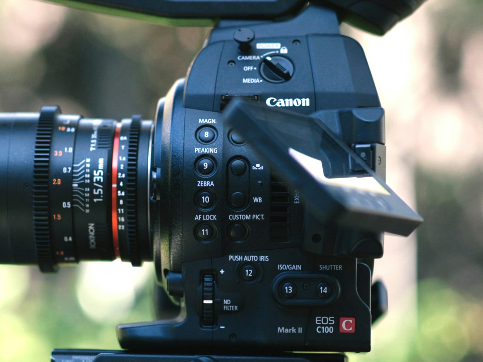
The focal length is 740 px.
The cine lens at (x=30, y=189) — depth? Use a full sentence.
The camera sees the cine lens at (x=30, y=189) at a depth of 374 mm.
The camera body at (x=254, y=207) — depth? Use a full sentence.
The camera sees the camera body at (x=254, y=207) at a depth of 343 mm.
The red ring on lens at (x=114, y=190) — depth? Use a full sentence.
The camera sees the red ring on lens at (x=114, y=190) at a depth of 375 mm.
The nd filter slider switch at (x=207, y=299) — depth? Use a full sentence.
The camera sees the nd filter slider switch at (x=207, y=299) at a depth of 347 mm.
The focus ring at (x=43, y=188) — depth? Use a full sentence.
The camera sees the focus ring at (x=43, y=188) at a depth of 374 mm.
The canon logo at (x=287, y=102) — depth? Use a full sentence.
The camera sees the canon logo at (x=287, y=102) at a depth of 350 mm.
